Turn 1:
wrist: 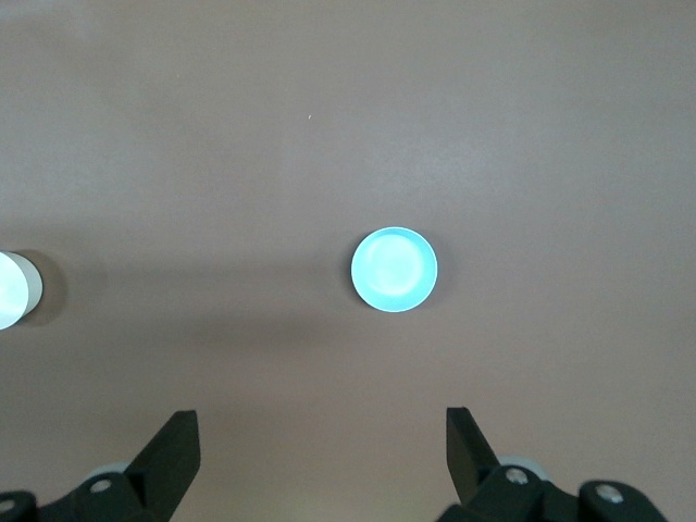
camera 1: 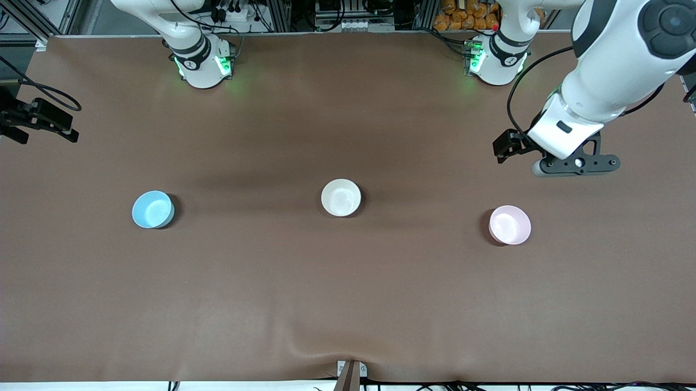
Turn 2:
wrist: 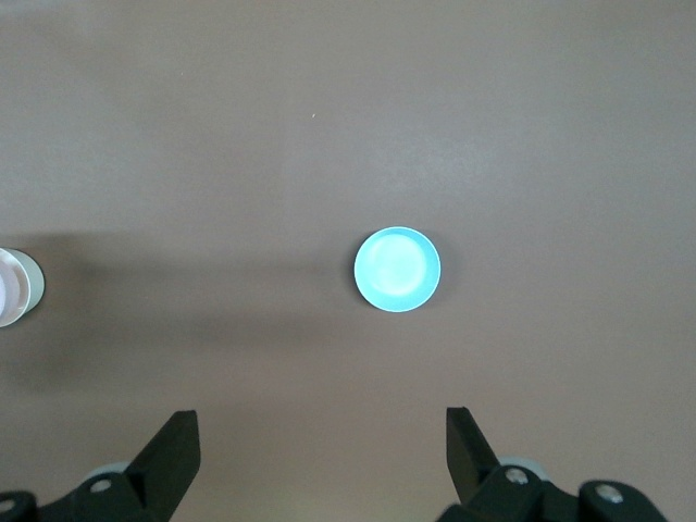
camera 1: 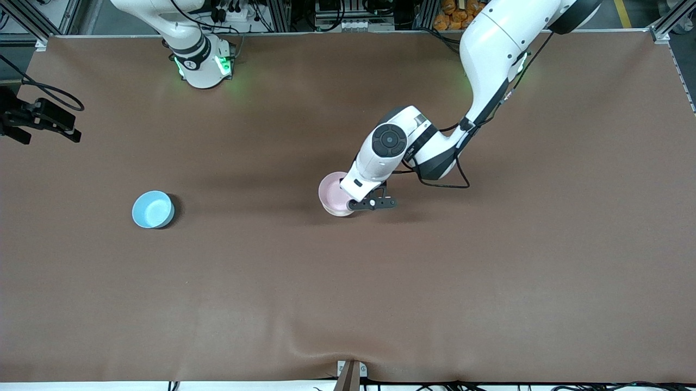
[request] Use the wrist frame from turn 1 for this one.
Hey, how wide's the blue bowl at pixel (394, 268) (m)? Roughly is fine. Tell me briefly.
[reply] Maybe 0.12 m.
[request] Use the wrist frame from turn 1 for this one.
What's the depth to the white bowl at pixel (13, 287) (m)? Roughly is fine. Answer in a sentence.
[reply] It's 0.59 m away.
